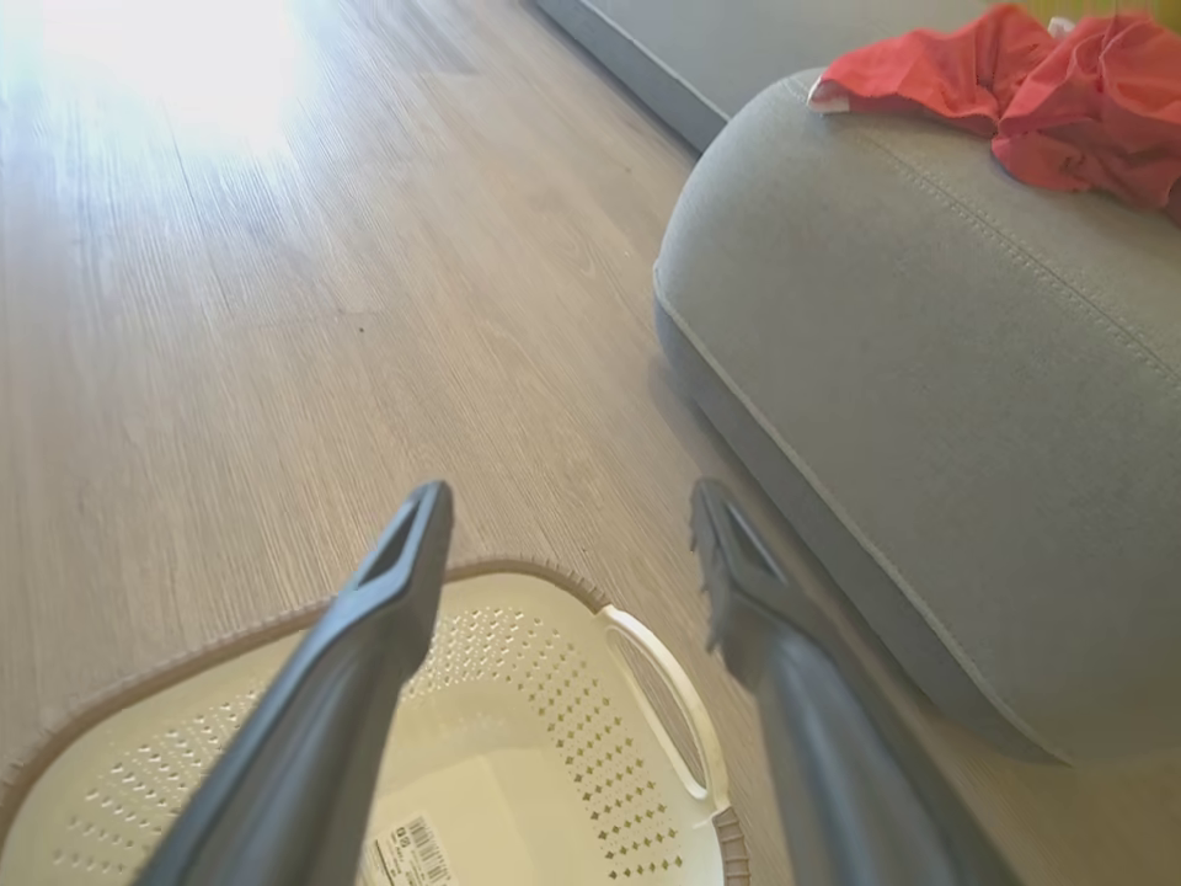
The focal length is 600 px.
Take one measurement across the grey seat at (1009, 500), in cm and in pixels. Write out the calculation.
Real size ≈ 38.8 cm
Endpoints: (955, 717), (1087, 194)
Apparent size = √((1087 − 955)² + (717 − 194)²) = 539 px
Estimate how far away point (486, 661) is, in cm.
40.9
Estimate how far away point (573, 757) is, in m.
0.394
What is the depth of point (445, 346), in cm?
65.5
